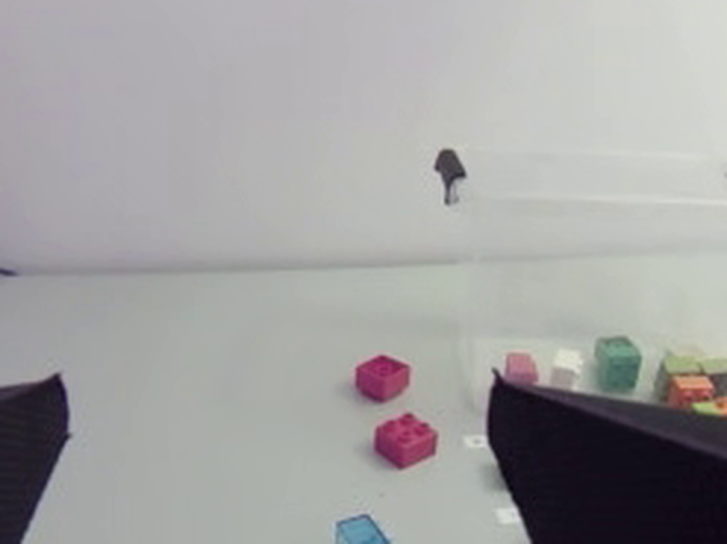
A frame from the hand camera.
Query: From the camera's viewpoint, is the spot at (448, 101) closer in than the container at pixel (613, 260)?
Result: nope
